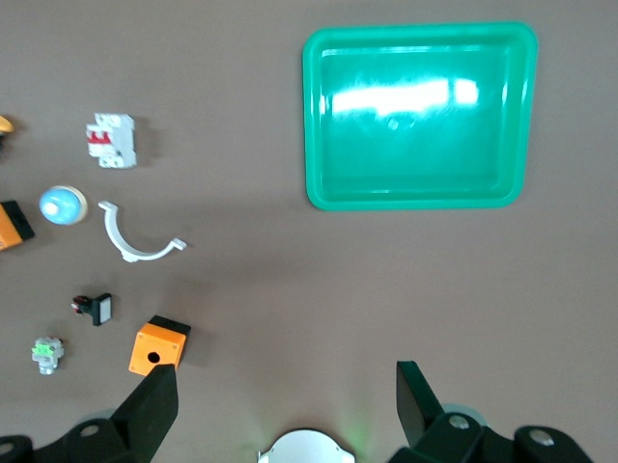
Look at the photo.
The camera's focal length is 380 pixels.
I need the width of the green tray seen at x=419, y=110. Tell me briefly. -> Maybe 33.2 centimeters.
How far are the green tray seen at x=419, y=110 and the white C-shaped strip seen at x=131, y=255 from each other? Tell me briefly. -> roughly 52.5 centimeters
